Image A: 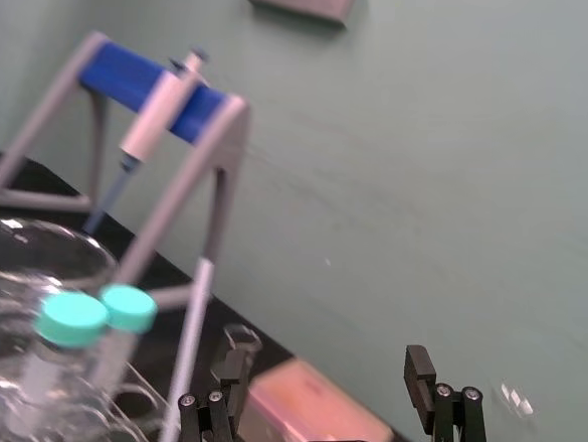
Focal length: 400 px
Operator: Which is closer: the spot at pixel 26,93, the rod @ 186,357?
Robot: rod @ 186,357
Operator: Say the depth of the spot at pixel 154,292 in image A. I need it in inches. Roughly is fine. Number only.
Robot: 19
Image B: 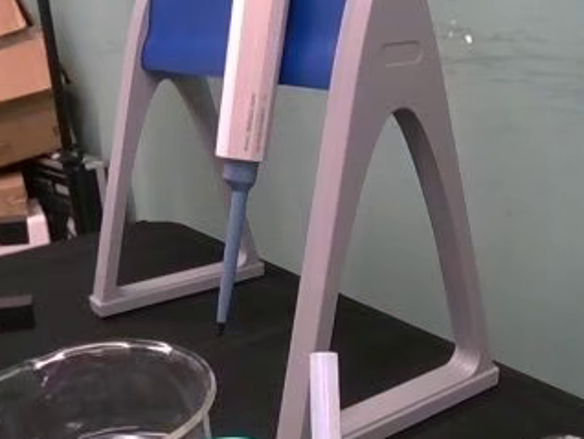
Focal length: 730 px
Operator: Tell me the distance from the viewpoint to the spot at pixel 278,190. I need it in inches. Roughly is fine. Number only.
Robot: 47
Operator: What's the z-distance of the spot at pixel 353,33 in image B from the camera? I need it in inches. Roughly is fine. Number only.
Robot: 14
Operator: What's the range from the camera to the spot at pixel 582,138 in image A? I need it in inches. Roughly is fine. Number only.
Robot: 23
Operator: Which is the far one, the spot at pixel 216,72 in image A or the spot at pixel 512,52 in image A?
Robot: spot at pixel 216,72 in image A
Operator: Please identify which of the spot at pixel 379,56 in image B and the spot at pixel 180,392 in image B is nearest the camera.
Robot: spot at pixel 180,392 in image B
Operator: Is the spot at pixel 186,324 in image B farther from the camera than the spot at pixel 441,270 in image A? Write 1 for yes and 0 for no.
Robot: 0
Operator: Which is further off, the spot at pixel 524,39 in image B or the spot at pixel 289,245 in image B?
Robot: spot at pixel 289,245 in image B
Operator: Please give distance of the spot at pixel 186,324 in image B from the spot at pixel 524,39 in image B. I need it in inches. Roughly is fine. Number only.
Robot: 18
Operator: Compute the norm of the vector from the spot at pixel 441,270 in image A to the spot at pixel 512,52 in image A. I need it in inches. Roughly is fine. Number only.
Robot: 15
